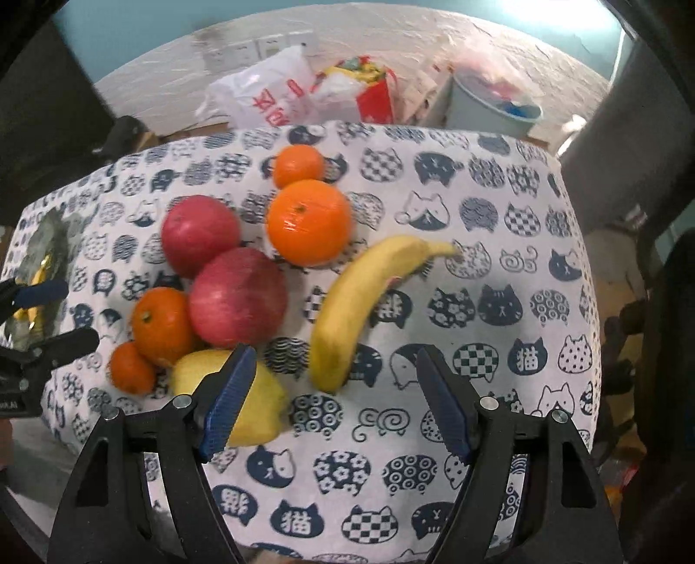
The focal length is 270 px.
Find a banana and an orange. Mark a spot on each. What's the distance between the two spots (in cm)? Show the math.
Banana: pixel (358, 288), depth ≈ 18.4 cm
Orange: pixel (309, 218), depth ≈ 17.7 cm
Gap across the image ≈ 5.8 cm
Depth gap = 18.4 - 17.7 = 0.7 cm
Straight-line distance = sqrt(gap across the image^2 + depth gap^2) = sqrt(5.8^2 + 0.7^2) = 5.8 cm
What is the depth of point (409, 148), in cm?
22.1
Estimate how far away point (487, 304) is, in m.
0.194
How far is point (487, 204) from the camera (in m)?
0.217
